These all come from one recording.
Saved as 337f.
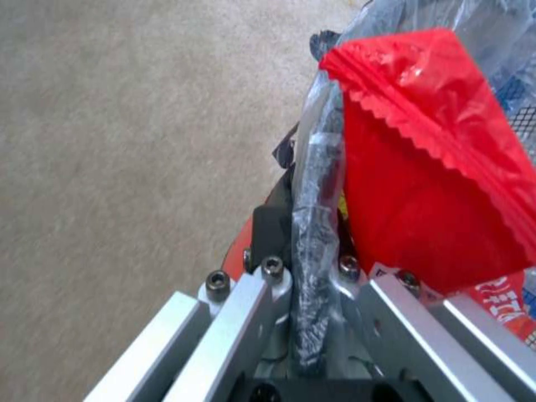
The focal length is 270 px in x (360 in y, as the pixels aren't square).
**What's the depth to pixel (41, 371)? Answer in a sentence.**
Measured from the camera, pixel (41, 371) is 321 mm away.

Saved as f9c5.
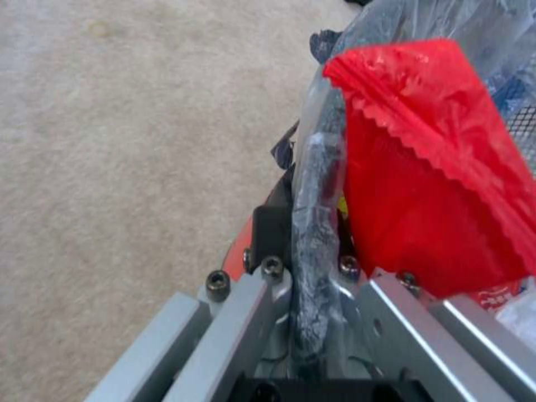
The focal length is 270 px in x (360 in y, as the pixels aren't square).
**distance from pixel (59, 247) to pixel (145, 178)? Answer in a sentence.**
Measured point to point, pixel (59, 247) and pixel (145, 178) are 118 mm apart.

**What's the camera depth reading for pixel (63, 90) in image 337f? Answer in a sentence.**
The estimated depth of pixel (63, 90) in image 337f from the camera is 476 mm.

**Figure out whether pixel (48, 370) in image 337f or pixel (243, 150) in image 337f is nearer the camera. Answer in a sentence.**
Of pixel (243, 150) in image 337f and pixel (48, 370) in image 337f, the one in front from the camera's view is pixel (48, 370) in image 337f.

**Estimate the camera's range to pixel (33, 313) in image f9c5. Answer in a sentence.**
Seen from the camera, pixel (33, 313) in image f9c5 lies at a depth of 287 mm.

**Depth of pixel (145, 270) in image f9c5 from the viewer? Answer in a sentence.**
The camera sees pixel (145, 270) in image f9c5 at a depth of 338 mm.

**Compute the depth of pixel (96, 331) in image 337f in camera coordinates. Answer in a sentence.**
The image puts pixel (96, 331) in image 337f at a depth of 351 mm.

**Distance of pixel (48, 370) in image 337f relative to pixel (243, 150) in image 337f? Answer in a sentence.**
The real-world distance between pixel (243, 150) in image 337f and pixel (48, 370) in image 337f is approximately 372 mm.

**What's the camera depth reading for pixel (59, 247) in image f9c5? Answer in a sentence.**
The depth of pixel (59, 247) in image f9c5 is 319 mm.

